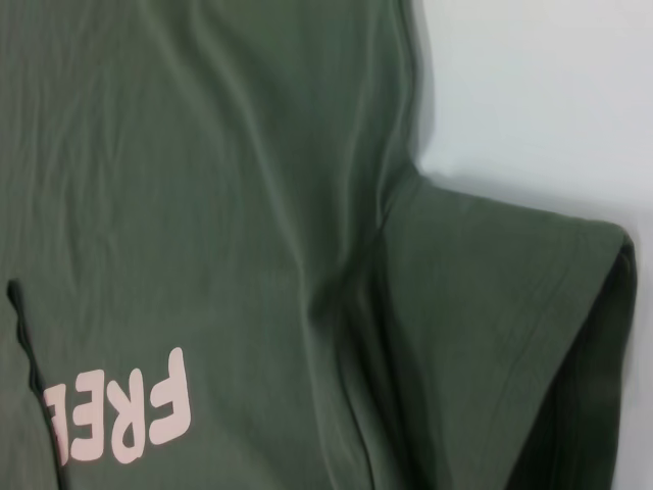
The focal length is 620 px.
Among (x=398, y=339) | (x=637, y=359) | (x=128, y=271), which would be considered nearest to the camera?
(x=637, y=359)

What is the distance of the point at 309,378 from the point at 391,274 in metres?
0.062

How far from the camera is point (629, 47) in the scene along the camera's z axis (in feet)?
0.723

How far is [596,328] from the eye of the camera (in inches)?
8.32

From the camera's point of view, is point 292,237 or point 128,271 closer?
point 292,237

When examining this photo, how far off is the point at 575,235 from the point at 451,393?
0.074 meters

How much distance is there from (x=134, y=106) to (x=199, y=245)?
123 mm

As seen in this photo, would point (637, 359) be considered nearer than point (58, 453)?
Yes

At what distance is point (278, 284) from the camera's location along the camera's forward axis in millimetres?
301

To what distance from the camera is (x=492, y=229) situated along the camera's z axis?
0.242 metres

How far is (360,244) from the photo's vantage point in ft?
0.888

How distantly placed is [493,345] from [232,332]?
0.143 m

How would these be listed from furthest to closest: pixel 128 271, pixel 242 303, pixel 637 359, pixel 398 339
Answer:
1. pixel 128 271
2. pixel 242 303
3. pixel 398 339
4. pixel 637 359

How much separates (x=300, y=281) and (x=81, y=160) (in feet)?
0.775

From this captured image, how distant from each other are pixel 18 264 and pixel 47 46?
180 mm

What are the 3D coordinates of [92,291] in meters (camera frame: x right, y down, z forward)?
(-0.158, 0.030, 0.411)

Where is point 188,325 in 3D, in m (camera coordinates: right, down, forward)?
(-0.080, 0.044, 0.344)

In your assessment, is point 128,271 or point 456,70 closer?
point 456,70

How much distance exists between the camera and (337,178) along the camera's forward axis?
0.285m

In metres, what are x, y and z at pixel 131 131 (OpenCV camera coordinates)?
(-0.131, -0.075, 0.405)

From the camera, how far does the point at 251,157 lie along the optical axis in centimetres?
32.7

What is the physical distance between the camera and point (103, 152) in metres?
0.423

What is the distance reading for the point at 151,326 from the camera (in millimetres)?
365
